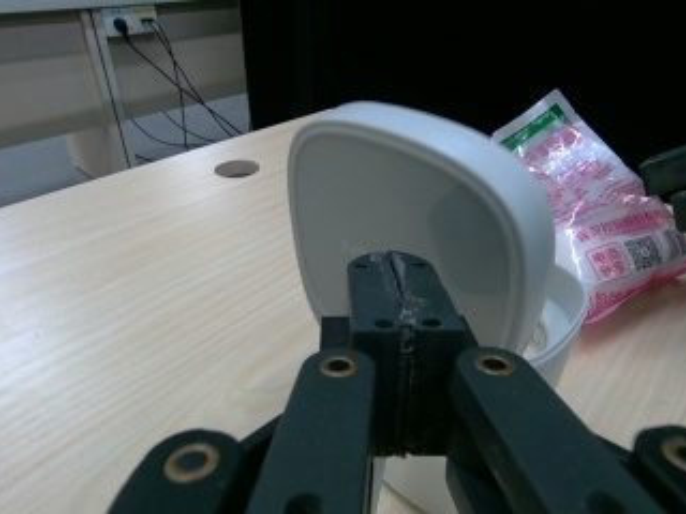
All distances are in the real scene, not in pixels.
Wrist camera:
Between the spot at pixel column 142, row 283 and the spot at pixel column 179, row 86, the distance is 1448 mm.
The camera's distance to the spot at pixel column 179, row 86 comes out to 1590 mm.
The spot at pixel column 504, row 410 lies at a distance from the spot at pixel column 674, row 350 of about 303 mm.
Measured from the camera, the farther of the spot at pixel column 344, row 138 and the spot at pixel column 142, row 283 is the spot at pixel column 142, row 283.
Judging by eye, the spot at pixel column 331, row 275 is 130 mm from the camera.
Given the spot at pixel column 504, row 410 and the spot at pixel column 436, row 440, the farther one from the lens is the spot at pixel column 436, row 440.
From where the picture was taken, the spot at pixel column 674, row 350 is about 293 mm away.
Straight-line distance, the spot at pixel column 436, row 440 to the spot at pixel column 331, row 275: 58 mm.
